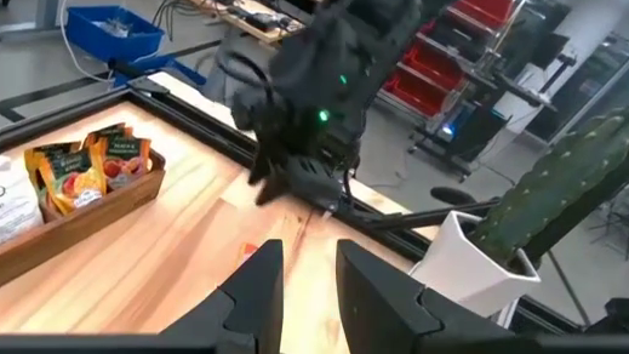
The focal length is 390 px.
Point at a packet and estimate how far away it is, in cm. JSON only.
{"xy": [72, 171], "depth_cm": 42.1}
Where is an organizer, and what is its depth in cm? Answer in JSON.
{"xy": [107, 46], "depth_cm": 262.8}
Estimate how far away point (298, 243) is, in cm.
60.4
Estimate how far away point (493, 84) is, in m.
3.565
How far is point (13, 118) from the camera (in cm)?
186.7
